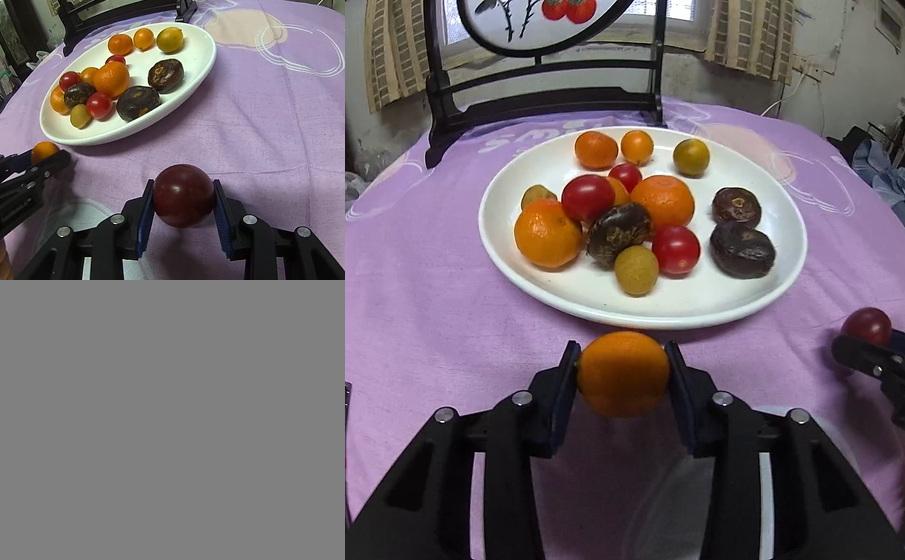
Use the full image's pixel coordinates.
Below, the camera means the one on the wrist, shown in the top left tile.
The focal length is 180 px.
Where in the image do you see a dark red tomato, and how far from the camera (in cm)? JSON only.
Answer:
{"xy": [183, 194], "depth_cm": 9.2}

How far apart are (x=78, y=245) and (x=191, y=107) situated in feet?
0.523

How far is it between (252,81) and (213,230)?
0.532ft

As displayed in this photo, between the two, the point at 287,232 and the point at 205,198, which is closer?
the point at 287,232

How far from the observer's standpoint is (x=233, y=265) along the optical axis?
0.327 feet

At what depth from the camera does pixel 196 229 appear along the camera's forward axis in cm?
12.2

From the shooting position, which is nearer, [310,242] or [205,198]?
[310,242]

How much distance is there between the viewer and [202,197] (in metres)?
0.093

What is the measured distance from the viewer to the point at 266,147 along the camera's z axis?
14.2 cm

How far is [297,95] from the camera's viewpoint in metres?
0.159

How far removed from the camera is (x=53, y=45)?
45.48 inches

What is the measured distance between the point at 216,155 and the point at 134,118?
80mm

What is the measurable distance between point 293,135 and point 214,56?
110 millimetres

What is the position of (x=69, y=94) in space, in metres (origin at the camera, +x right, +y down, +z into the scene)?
(-0.121, -0.053, 0.187)

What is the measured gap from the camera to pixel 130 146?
0.178m

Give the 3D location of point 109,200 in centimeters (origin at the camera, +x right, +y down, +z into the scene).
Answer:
(-5.6, 5.3, 15.1)

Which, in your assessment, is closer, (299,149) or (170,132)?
(299,149)

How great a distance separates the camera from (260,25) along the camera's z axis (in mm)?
245
